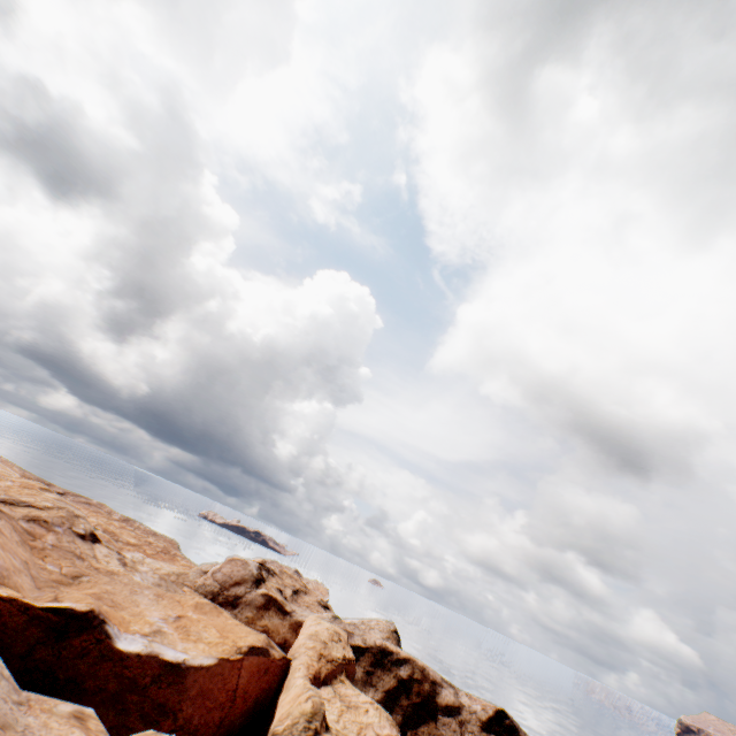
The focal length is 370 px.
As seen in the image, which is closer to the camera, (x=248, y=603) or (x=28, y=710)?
(x=28, y=710)

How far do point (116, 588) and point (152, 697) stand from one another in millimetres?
9550

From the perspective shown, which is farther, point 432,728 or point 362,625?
point 362,625

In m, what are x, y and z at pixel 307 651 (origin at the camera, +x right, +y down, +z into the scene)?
(-4.72, 22.18, 28.80)

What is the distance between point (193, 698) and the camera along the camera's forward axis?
20672 mm

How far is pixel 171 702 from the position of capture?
1977 centimetres

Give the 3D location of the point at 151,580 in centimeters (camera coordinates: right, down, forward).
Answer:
(-1898, 1858, 3222)

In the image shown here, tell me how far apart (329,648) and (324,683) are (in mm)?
3184

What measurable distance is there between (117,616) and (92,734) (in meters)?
8.83

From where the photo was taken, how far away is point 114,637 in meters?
19.0

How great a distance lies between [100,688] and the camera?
18531mm

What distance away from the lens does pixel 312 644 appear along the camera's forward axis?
2978cm

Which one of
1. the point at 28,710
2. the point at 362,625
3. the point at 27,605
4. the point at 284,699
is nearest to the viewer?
the point at 28,710

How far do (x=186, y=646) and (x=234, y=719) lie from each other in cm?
629

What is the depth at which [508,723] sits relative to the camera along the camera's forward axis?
34750 mm

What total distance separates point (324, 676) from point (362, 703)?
3267 mm

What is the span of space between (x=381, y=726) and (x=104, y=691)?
1796cm

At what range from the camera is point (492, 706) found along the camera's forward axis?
35.7 meters

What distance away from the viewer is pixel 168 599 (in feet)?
90.3

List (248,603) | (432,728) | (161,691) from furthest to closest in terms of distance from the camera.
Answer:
(248,603) > (432,728) > (161,691)

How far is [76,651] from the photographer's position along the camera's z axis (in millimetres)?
18266

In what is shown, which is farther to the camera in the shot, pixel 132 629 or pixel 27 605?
pixel 132 629

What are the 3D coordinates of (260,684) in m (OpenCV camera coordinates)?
(-7.35, 21.66, 25.16)
